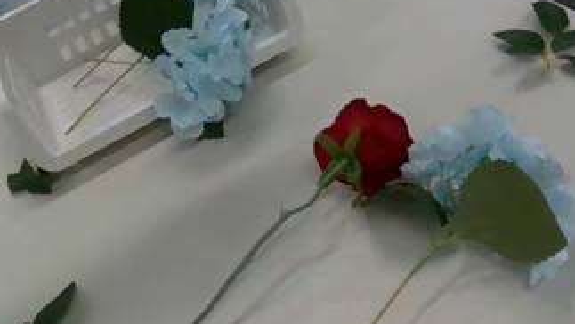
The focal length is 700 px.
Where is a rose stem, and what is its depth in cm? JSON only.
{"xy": [328, 177], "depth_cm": 65.9}
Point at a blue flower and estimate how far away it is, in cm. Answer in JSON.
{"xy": [445, 157], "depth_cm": 59.1}
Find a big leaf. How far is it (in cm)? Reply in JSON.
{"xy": [499, 205], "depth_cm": 52.7}
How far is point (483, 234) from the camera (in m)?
0.558
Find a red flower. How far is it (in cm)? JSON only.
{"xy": [383, 141], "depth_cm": 63.3}
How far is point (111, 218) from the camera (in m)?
0.784
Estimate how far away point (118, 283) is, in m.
0.712
